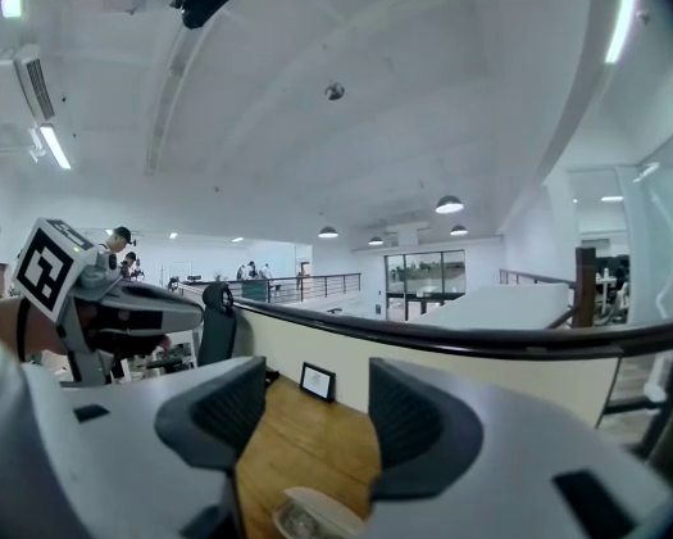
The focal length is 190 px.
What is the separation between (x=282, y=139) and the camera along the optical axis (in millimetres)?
2943

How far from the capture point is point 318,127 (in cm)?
274.5

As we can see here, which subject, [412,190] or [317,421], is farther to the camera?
[412,190]

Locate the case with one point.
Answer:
(313, 522)

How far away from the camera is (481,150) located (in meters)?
3.126

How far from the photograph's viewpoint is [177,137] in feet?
7.461

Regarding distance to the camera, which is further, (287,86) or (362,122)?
(362,122)

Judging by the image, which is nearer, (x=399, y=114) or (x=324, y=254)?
(x=399, y=114)

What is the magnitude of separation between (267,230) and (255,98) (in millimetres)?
3209

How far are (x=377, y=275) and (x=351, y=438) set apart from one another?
658.6 cm

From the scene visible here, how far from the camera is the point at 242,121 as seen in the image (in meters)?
2.365

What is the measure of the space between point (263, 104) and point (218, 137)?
1138mm

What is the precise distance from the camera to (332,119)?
8.499 ft

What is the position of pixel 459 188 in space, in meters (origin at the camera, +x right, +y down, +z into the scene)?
(3.381, -2.162, 4.579)

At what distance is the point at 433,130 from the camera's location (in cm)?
277.1

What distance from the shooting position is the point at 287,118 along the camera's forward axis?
2.476 m

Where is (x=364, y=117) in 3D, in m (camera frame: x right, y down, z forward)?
(0.490, -2.398, 2.564)

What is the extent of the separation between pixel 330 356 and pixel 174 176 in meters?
4.972
